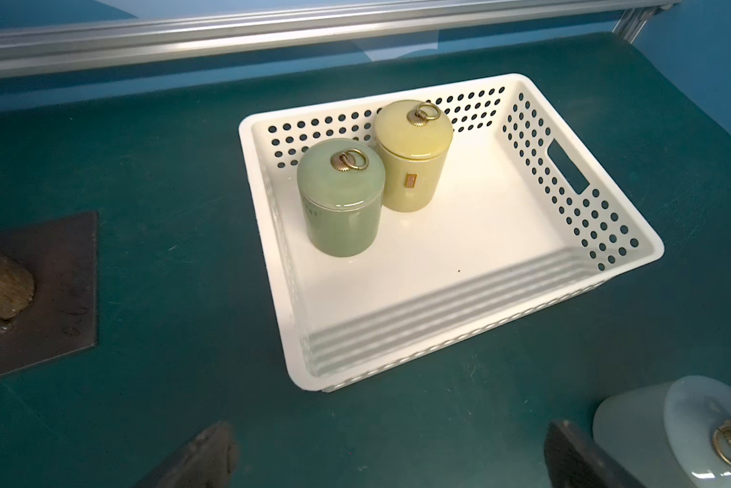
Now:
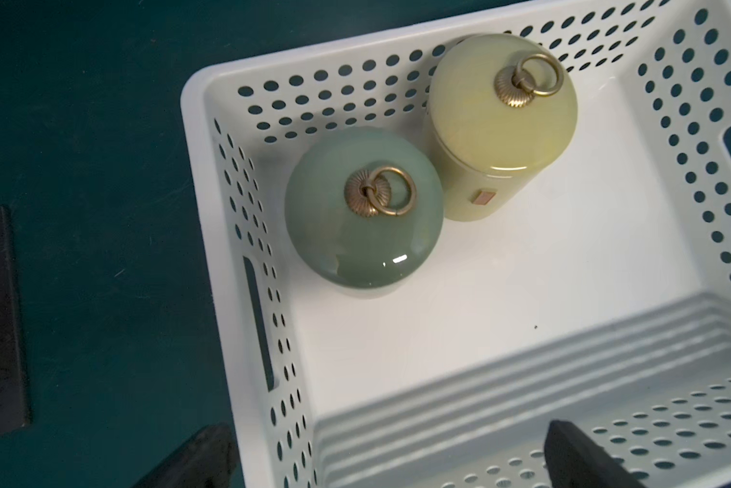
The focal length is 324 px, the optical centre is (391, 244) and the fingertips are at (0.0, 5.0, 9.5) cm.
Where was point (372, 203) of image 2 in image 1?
[345, 163]
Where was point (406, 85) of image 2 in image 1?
[364, 132]
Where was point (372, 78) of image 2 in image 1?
[343, 126]
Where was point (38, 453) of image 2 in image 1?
[100, 365]
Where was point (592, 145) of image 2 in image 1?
[483, 170]
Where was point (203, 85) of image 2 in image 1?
[250, 123]
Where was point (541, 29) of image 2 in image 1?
[435, 102]
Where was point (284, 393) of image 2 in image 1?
[296, 305]
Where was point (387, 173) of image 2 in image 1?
[352, 152]
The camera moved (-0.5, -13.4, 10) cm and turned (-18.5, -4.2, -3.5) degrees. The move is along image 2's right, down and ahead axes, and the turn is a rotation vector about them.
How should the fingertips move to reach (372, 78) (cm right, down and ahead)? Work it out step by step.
Match in image 1: (343, 126)
Lens distortion: small, but non-square pixels can throw off triangulation
Depth by eye ≈ 20.4 cm
Right of the camera ≈ -1.2 cm
Down from the camera ≈ -9.8 cm
Offset = (right, down, depth) - fingertips = (-1.2, -9.8, 20.4) - (0.0, 5.0, 9.5) = (-1.2, -14.8, 10.9) cm
Between the fingers? no
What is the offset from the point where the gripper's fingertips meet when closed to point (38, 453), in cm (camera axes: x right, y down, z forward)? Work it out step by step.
Match in image 1: (100, 365)
Lens distortion: small
Corrected for the turn = (100, 365) rotated by (18.5, 4.2, 3.5) degrees = (151, 237)
Parallax in y = 237 - 453 = -216 px
Pixels from centre = 237 - 244 = -7 px
Depth = (focal length × move down - pixels from centre × move ahead) / parallax = (324 × (-13.4) - (-7) × 10) / (-216) = (-4341.6 - (-70)) / (-216) = -4271.6 / (-216) = 19.8 cm
Right of the camera ≈ -21.7 cm
Down from the camera ≈ 11.9 cm
Offset = (right, down, depth) - fingertips = (-21.7, 11.9, 19.8) - (0.0, 5.0, 9.5) = (-21.7, 6.9, 10.3) cm
Between the fingers? no
